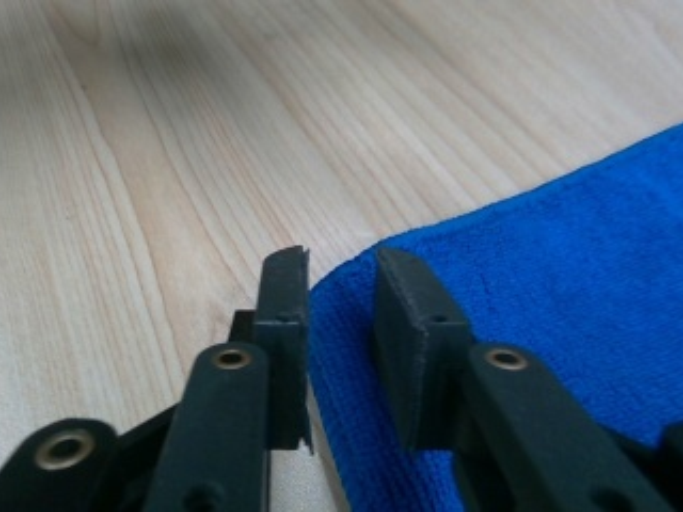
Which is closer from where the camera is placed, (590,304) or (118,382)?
(118,382)

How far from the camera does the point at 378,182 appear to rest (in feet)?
0.532

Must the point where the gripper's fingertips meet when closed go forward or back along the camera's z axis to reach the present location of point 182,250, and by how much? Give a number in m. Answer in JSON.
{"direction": "forward", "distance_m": 0.028}

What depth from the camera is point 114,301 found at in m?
0.130

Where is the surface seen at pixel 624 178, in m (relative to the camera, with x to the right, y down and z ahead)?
(0.098, -0.027, 0.171)

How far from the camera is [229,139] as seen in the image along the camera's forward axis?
6.59 inches

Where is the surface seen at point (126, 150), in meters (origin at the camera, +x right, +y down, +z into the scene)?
(-0.077, -0.038, 0.161)

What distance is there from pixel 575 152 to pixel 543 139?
0.012m

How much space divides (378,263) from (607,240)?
9.4 cm

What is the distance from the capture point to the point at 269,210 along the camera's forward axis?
15.2 cm

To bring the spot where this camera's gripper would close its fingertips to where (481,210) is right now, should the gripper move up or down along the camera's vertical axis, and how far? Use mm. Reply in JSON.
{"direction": "up", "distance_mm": 22}

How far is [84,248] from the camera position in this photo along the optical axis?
0.454ft

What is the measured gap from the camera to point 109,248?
0.456 feet

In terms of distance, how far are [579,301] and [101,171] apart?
0.524 ft

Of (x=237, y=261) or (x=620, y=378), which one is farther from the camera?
(x=237, y=261)

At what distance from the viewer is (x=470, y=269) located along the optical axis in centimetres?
13.3

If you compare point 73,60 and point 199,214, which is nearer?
point 199,214

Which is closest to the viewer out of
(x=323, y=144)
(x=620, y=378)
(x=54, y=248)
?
(x=620, y=378)

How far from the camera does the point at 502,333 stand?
11.7 centimetres

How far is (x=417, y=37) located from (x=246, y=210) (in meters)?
0.120

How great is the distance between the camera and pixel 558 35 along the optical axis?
21.7cm

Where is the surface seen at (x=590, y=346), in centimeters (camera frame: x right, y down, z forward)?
(5.9, 2.2, 11.6)

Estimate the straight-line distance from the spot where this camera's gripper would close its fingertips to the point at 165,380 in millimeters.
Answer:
53

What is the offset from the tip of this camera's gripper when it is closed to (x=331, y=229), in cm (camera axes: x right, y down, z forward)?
(-0.2, -1.5, 3.8)

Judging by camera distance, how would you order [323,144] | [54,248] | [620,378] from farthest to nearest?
[323,144], [54,248], [620,378]

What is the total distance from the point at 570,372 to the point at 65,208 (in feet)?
0.503

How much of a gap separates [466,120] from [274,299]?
132 millimetres
